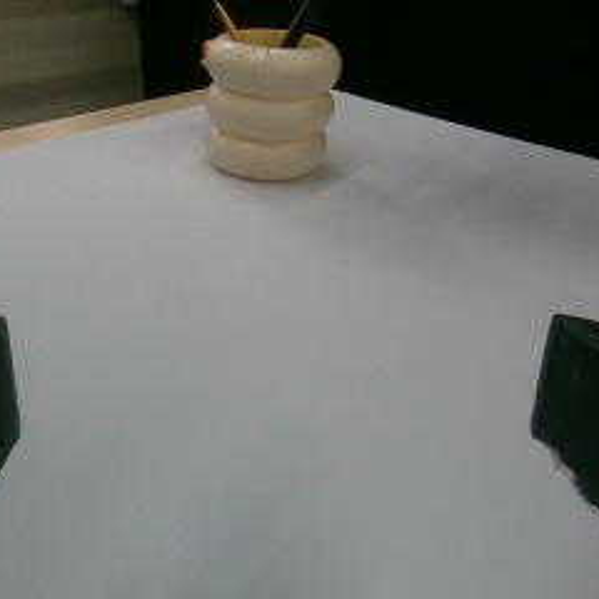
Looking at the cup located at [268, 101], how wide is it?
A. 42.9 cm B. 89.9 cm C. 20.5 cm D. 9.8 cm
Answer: D
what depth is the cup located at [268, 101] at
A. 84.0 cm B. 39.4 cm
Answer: B
